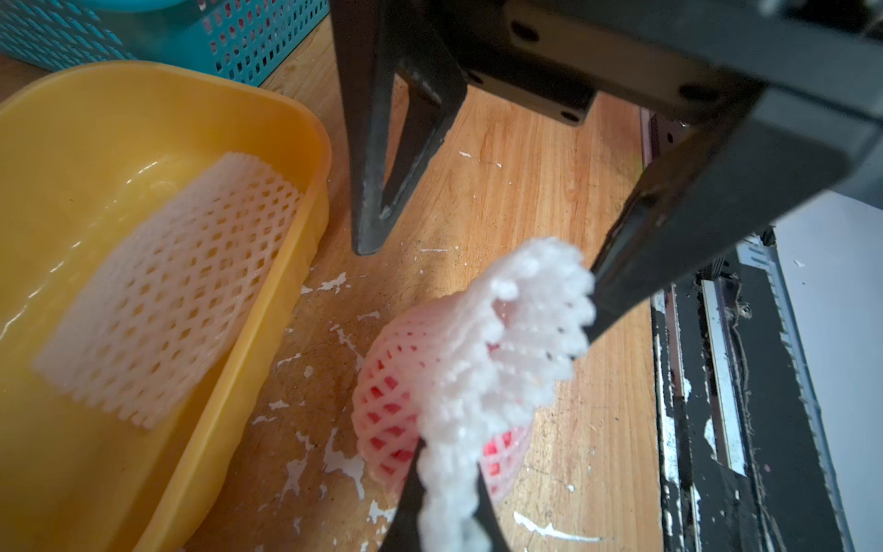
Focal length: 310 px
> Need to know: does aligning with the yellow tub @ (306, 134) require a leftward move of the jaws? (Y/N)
Y
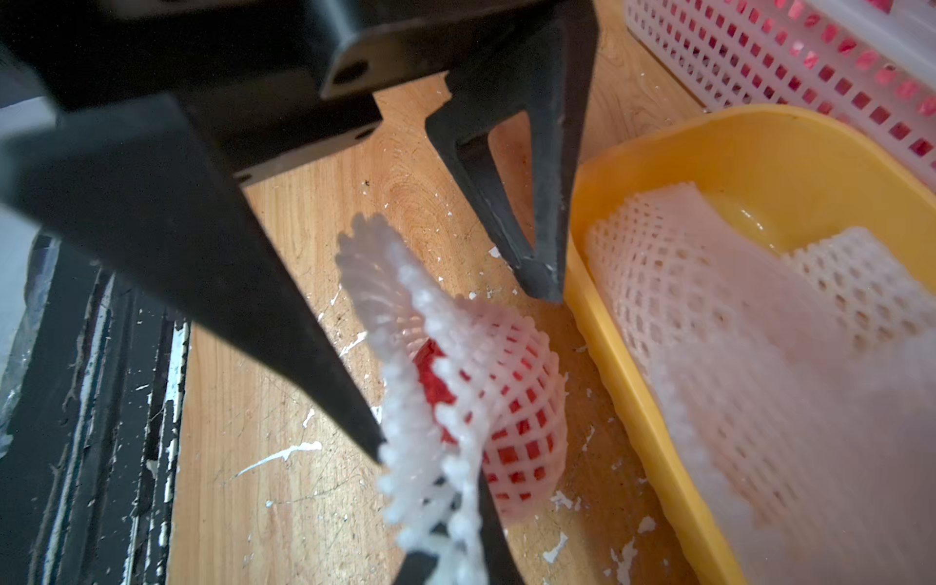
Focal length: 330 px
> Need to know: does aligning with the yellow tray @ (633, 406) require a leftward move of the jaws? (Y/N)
N
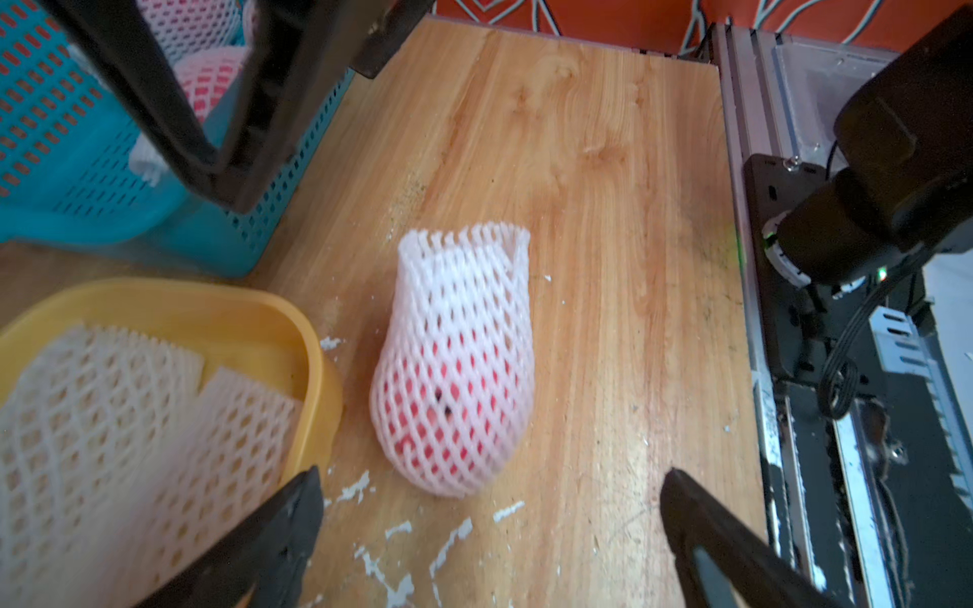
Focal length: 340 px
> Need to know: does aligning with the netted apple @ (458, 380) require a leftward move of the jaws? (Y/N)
Y
